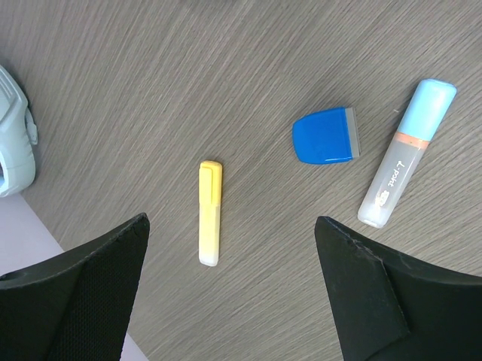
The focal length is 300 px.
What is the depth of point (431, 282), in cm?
6.4
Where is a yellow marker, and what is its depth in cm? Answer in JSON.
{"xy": [212, 169], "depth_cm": 29.6}
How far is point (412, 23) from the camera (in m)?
0.209
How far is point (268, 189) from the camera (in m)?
0.290
